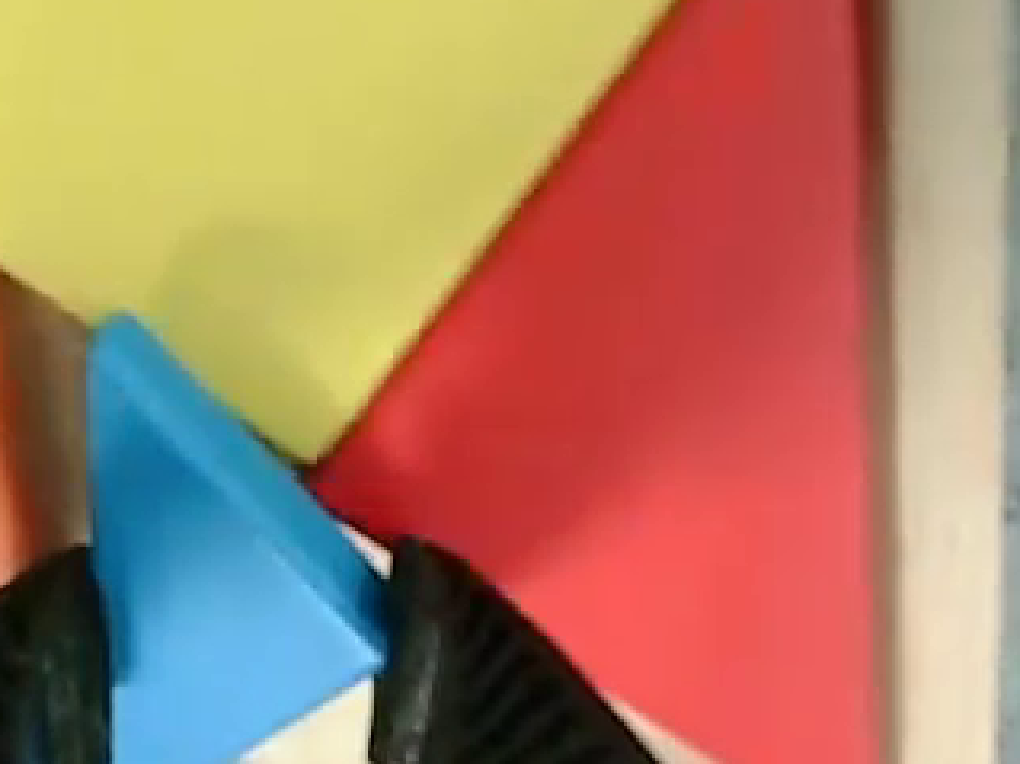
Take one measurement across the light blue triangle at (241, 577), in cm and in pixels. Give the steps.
True size ~ 2.3 cm
Edges: (95, 576), (380, 578)
Size in pixels = sqrt((380 - 95)**2 + (578 - 576)**2) = 285 px
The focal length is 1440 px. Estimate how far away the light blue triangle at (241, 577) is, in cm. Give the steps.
Distance = focal length * true size / size in pixels = 1440 * 2.3 / 285 = 11.6 cm
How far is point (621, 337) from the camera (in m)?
0.120
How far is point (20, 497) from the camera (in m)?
0.124
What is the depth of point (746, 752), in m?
0.135
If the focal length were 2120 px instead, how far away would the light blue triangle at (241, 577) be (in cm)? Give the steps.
Distance = focal length * true size / size in pixels = 2120 * 2.3 / 285 = 17.1 cm
